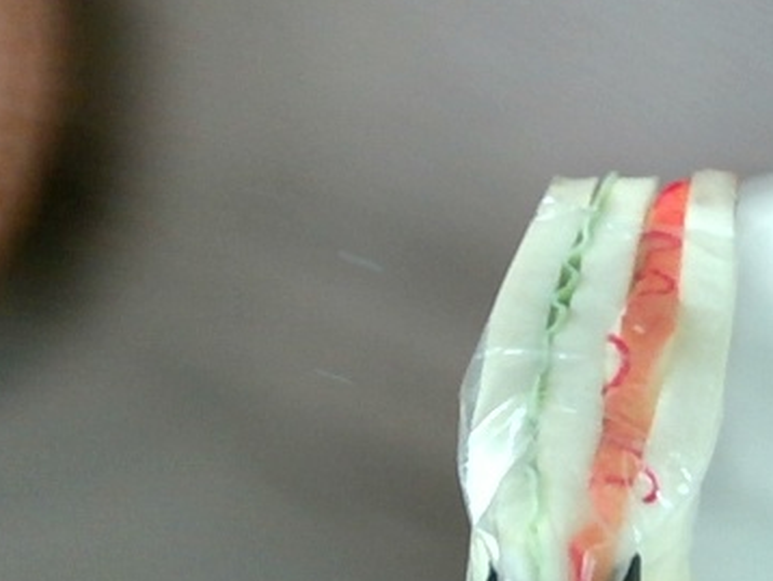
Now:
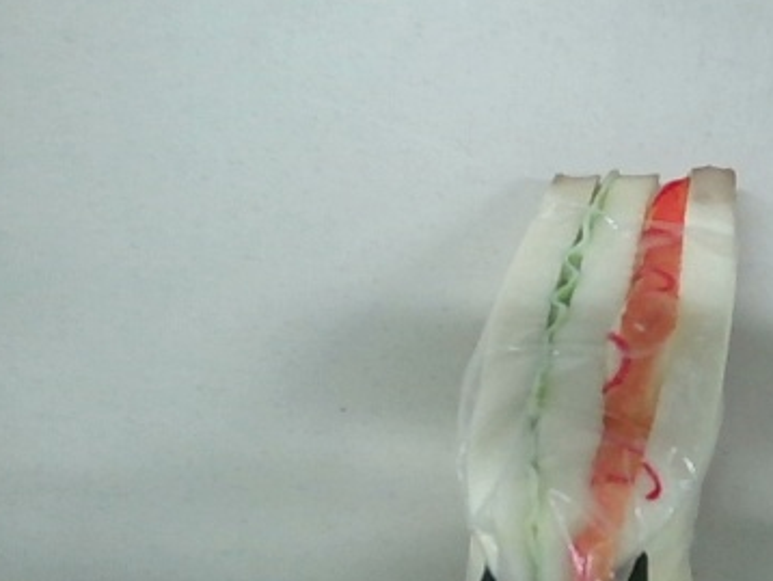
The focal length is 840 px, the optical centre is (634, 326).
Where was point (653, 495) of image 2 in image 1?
moved
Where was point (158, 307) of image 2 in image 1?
out of view
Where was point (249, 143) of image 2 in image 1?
out of view
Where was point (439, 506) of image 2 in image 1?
out of view
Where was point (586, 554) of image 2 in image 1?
moved
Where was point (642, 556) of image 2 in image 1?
moved
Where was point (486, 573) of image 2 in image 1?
on the gripper
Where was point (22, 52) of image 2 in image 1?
out of view
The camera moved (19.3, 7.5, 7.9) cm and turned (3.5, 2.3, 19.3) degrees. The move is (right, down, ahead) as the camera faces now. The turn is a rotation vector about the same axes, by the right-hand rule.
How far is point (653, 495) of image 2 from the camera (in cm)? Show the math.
Same point in image 1: it moved, so can't triangulate
Depth ≈ 13.3 cm
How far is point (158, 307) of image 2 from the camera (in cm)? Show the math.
Same point in image 1: out of view, so can't triangulate
Depth ≈ 22.2 cm
